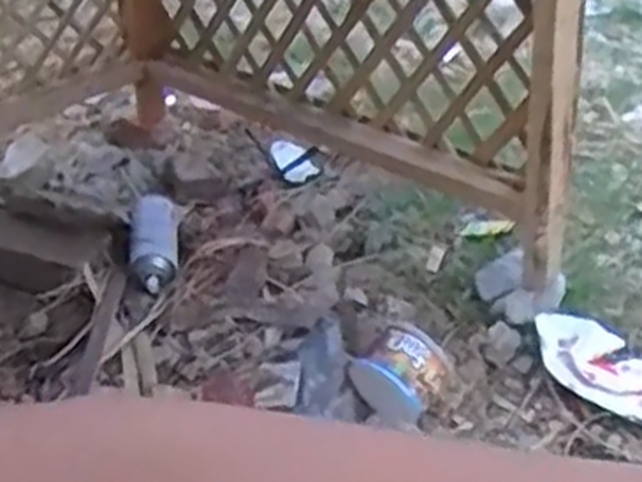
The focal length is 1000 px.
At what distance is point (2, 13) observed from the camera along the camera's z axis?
1490 mm

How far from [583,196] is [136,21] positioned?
2.417ft

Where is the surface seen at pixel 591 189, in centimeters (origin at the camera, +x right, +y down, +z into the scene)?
(40.1, -7.7, 149.3)

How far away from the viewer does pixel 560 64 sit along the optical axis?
1.050 m

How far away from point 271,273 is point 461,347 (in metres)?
0.281

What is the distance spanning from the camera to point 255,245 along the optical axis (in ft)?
4.667

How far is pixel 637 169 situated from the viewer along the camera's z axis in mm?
1535

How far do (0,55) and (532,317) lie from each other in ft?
2.951

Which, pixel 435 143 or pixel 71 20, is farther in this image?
pixel 71 20

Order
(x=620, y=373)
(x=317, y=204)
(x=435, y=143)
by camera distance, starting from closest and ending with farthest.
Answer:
1. (x=620, y=373)
2. (x=435, y=143)
3. (x=317, y=204)

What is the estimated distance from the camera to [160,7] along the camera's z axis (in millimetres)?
1597

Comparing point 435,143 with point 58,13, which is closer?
point 435,143

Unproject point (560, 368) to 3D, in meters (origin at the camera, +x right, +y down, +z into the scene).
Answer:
(0.272, 0.145, 1.150)

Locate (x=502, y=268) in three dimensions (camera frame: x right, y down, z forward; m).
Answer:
(0.224, 0.034, 1.245)

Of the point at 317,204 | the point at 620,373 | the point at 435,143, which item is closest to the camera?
the point at 620,373

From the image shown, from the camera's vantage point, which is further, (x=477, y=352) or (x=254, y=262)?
(x=254, y=262)

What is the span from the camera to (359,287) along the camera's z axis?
1335mm

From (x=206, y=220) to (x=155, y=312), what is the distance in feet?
0.742

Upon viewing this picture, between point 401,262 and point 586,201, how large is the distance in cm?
30.2

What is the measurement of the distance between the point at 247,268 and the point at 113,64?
46.1 cm

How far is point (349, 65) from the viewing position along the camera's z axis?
134.5cm

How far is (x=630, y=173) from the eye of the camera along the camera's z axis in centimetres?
152.5

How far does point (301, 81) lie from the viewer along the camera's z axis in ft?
4.660
